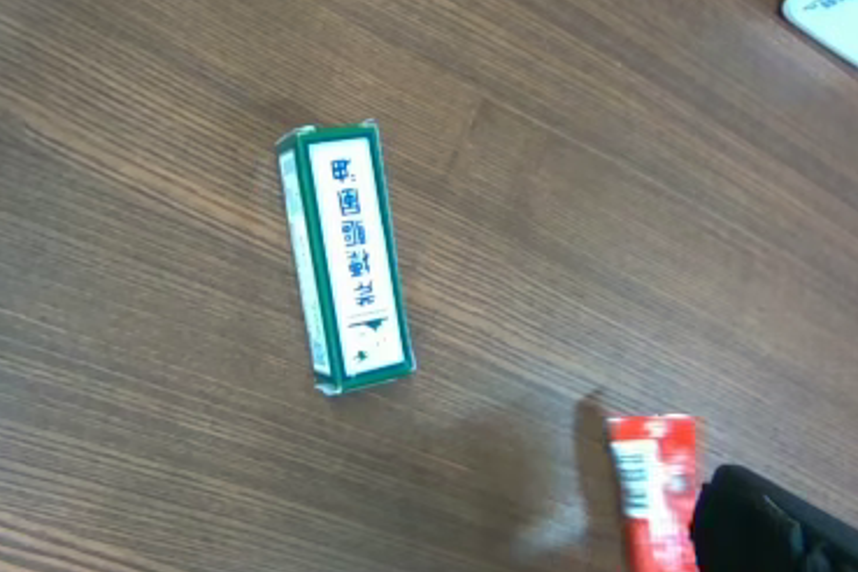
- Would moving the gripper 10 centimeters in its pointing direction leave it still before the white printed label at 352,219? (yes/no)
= yes
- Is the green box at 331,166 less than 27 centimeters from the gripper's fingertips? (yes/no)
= yes
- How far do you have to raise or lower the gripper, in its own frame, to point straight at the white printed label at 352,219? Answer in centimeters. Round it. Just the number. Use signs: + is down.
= +4
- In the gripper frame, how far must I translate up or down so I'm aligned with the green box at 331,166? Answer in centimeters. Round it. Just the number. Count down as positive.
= +2
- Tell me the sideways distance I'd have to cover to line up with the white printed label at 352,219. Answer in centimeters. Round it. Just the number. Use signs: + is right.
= +1
